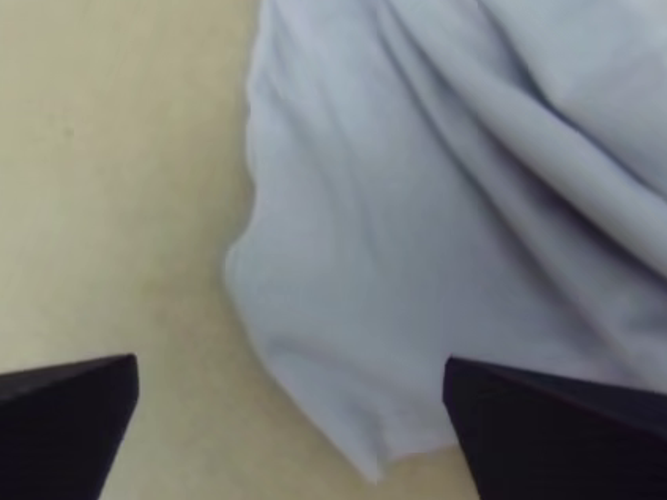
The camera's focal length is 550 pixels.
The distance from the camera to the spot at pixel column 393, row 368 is 171 millimetres.
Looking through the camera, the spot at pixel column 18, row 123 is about 162 millimetres away.
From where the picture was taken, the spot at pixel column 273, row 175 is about 175 millimetres away.
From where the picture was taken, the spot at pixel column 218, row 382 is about 167 millimetres away.
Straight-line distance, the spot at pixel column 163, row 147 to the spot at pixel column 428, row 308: 102 millimetres.
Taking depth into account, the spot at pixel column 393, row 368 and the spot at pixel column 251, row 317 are 48 millimetres apart.
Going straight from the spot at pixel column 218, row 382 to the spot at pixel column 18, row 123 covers 113 millimetres.
